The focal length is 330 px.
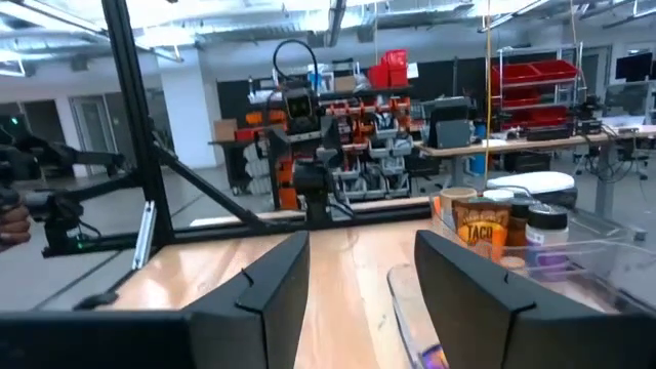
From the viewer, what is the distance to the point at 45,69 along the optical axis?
15.072 feet

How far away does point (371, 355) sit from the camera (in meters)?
0.363

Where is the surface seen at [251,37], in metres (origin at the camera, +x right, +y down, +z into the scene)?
(-1.086, -2.097, 4.632)

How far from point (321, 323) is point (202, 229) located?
47.2cm

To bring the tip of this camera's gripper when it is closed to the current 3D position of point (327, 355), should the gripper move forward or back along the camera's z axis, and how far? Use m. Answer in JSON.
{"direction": "forward", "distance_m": 0.260}

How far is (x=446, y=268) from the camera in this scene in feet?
0.270

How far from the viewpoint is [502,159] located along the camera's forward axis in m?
4.127

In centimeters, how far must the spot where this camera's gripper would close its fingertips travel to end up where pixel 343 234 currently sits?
61.6

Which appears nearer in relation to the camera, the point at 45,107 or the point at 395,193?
the point at 395,193

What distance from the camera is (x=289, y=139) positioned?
58.4cm

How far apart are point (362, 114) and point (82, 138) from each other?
14.966ft

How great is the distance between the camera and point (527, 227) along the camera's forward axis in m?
0.439

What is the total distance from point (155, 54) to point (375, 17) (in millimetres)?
3194

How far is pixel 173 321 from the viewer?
35 mm

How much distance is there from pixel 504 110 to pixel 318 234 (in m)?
3.687

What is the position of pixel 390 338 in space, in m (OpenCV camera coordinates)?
(0.071, 0.176, 0.385)

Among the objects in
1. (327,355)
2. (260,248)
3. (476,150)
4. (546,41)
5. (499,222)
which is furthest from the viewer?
(546,41)

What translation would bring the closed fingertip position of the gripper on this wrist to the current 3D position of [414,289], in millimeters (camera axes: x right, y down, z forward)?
(113, 130, 372)

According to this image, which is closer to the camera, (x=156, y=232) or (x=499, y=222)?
(x=499, y=222)

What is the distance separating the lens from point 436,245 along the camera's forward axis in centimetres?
9.1

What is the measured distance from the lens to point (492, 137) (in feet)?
7.778

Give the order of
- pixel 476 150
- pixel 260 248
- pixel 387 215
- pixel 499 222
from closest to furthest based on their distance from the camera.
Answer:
pixel 499 222 < pixel 260 248 < pixel 387 215 < pixel 476 150

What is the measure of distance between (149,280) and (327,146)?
0.399 metres

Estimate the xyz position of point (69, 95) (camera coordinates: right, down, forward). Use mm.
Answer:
(-3722, -1309, 4708)

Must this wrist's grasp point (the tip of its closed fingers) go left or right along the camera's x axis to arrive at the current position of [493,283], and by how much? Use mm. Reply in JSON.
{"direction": "right", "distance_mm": 24}

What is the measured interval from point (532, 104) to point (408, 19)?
1.977m

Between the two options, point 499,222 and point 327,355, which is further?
point 499,222
